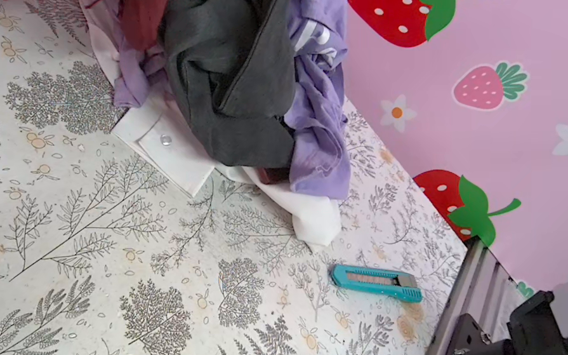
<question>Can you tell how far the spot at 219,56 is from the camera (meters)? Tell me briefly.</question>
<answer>The distance between the lens and the spot at 219,56 is 0.372 m.</answer>
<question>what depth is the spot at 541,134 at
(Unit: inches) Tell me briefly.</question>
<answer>Measured from the camera, the spot at 541,134 is 26.9 in away.</answer>
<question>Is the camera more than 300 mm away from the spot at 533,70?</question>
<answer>yes</answer>
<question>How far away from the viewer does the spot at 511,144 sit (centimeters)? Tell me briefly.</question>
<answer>The spot at 511,144 is at a depth of 70.5 cm.</answer>
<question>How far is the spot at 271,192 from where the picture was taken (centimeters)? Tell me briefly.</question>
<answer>The spot at 271,192 lies at roughly 46.1 cm from the camera.</answer>
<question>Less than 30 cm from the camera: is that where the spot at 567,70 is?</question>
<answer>no</answer>
